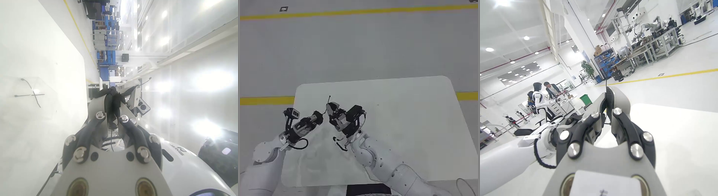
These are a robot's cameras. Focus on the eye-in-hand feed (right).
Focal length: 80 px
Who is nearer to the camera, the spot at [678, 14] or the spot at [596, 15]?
the spot at [678, 14]
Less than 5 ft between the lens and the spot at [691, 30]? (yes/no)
no
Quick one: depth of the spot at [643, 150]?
approximately 0.2 ft
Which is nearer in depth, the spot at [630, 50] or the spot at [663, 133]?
the spot at [663, 133]
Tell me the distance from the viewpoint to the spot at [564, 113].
approximately 10.7 ft
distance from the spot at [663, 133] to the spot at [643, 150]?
approximately 1.1 ft
